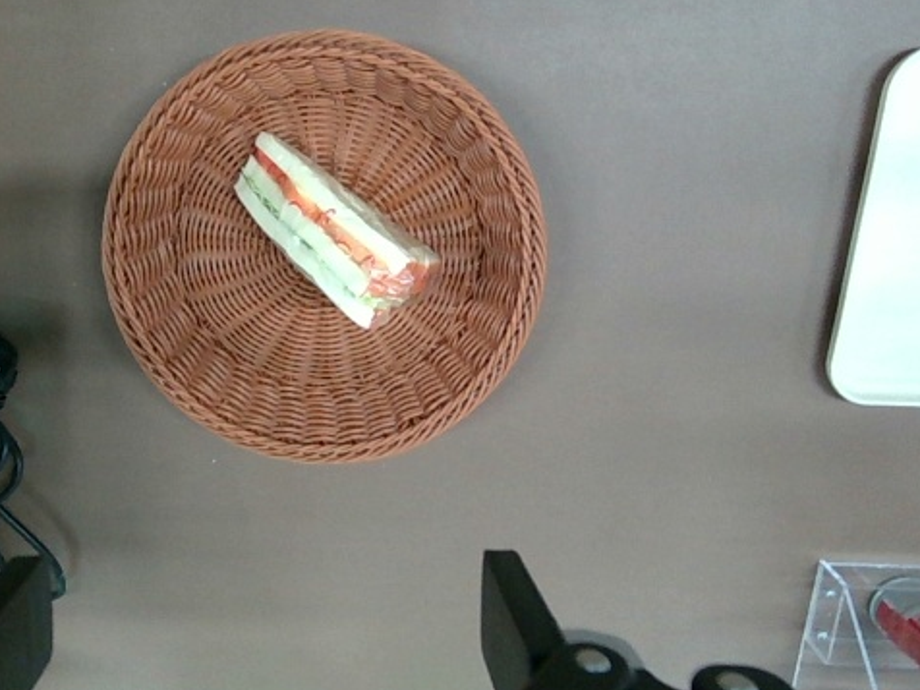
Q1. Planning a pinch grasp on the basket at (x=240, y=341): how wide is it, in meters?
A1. 0.292 meters

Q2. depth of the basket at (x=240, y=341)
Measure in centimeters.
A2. 55.2 centimeters

